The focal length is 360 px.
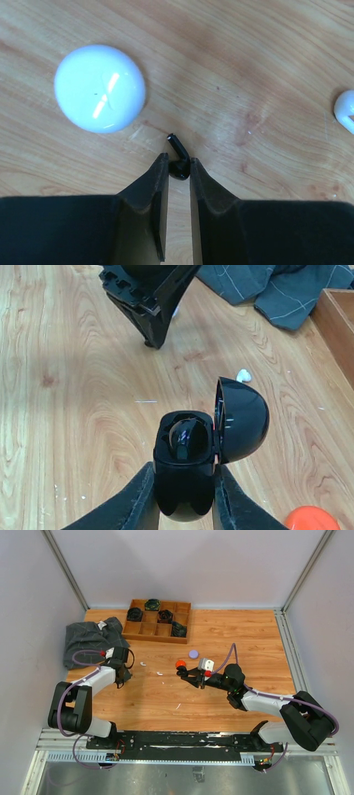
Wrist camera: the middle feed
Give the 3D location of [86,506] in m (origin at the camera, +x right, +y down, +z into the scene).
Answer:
(-0.075, 0.091, 0.300)

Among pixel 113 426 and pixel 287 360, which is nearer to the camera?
pixel 113 426

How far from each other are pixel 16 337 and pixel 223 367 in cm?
24.2

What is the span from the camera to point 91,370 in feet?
1.34

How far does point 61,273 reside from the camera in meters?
0.54

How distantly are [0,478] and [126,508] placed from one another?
256 mm

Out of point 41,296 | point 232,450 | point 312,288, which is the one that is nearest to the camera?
point 232,450

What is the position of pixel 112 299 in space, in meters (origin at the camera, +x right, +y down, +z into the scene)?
(-0.065, -0.100, 0.384)

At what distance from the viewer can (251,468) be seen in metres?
0.34

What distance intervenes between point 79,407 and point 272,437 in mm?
200

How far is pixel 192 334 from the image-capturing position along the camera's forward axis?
476 millimetres

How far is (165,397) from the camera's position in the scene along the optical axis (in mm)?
395

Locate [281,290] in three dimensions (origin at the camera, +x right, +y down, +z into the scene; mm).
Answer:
(160, -163, 557)

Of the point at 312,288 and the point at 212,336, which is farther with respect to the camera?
the point at 312,288

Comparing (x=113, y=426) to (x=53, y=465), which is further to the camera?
(x=113, y=426)

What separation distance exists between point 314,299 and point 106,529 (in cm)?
53.0

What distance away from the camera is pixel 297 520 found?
0.29 metres

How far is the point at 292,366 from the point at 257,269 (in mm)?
175

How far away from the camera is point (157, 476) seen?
116mm

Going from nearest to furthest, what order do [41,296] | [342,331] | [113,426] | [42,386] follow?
[113,426] → [42,386] → [342,331] → [41,296]

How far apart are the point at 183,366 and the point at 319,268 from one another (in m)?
0.29

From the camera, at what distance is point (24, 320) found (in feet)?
1.49

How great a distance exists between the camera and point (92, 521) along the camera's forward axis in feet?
0.29
